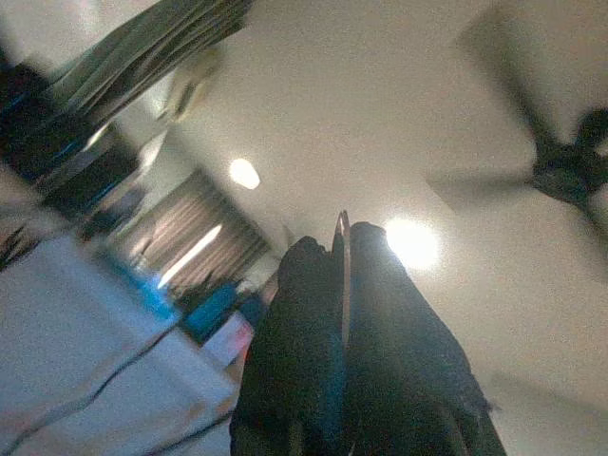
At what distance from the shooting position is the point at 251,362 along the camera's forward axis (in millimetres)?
65

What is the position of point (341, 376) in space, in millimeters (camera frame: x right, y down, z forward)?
(6, 24, 61)

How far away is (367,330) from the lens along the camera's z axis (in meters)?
0.064

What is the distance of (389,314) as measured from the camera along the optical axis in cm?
6.4

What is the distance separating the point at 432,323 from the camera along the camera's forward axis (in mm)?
65

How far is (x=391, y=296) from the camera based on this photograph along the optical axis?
67 millimetres

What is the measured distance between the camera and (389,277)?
0.232ft

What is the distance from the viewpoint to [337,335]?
6.5 centimetres

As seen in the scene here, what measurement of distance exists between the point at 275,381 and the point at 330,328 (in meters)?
0.013

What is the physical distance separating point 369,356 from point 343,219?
47 mm

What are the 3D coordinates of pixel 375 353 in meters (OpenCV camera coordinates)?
(0.011, 0.020, 0.060)

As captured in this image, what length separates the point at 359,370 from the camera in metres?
0.061

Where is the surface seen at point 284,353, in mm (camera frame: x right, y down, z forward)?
(-3, 20, 61)

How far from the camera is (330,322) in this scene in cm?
6.6
